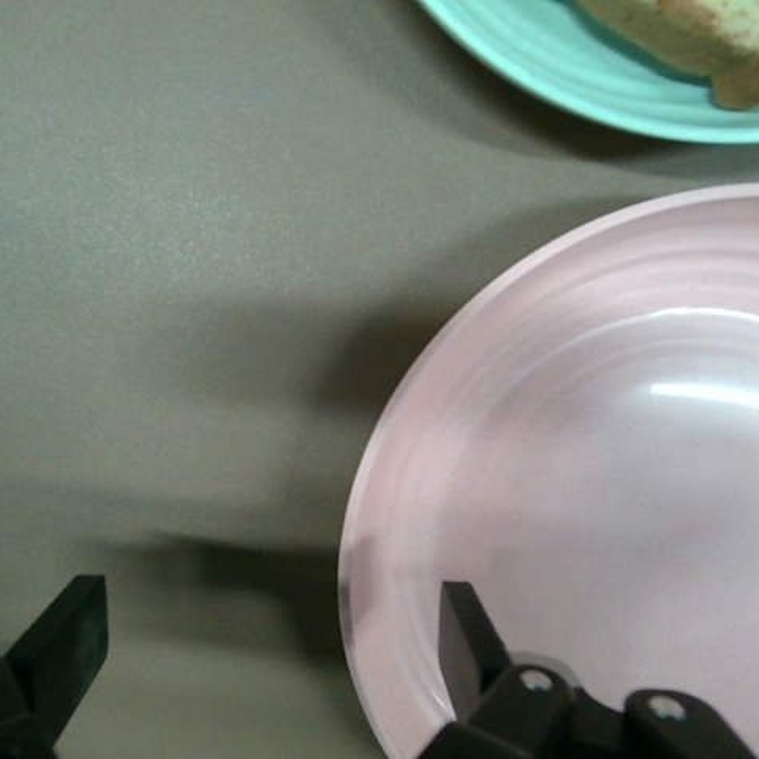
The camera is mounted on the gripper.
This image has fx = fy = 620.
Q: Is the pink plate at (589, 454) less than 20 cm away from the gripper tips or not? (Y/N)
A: Y
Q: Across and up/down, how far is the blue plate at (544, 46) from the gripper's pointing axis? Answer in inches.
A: right 2.8 in, then up 5.9 in
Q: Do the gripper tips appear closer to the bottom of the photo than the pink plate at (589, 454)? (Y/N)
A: Y
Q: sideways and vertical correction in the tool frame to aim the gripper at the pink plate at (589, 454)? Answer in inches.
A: right 3.6 in, then up 1.6 in
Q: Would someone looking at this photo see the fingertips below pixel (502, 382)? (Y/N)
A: Y
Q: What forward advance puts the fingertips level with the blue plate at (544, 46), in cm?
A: 0.5 cm
